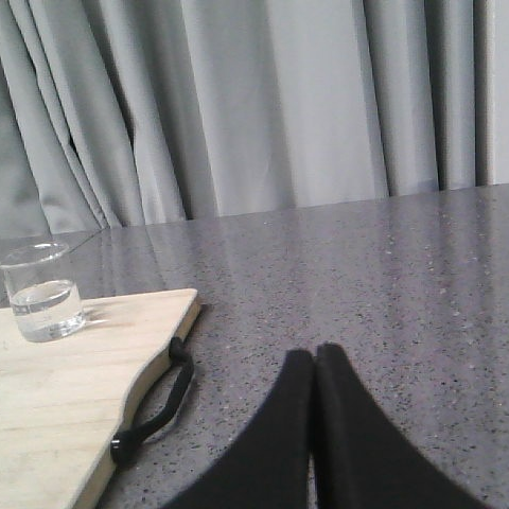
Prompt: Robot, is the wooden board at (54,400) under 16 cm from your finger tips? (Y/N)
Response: N

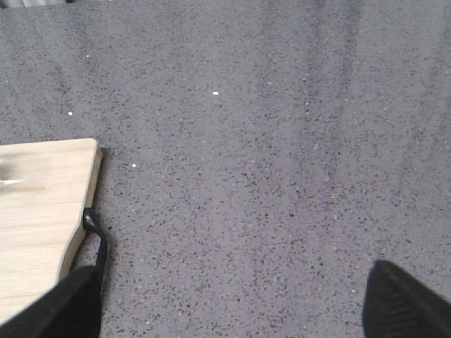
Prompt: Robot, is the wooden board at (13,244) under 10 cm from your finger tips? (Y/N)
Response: N

